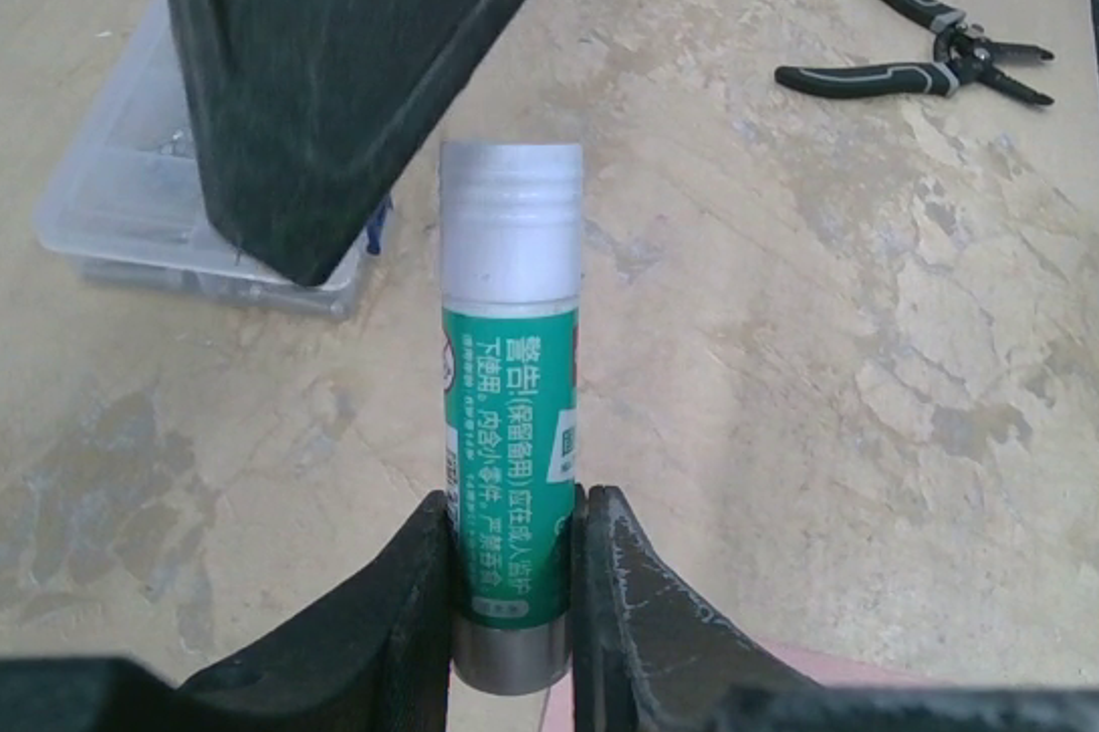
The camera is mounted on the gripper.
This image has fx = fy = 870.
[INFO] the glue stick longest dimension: 80 millimeters
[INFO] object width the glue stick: 18 millimeters
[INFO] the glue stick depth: 119 millimeters
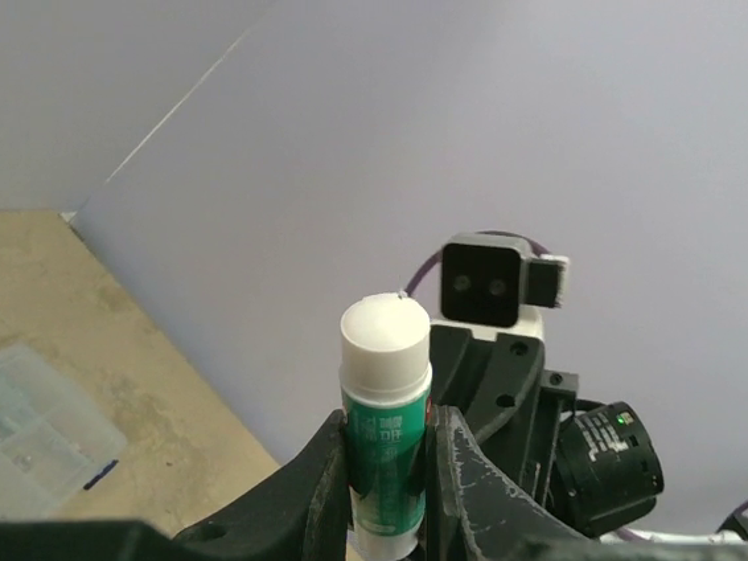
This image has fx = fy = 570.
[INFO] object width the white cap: 16 millimeters
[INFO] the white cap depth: 104 millimeters
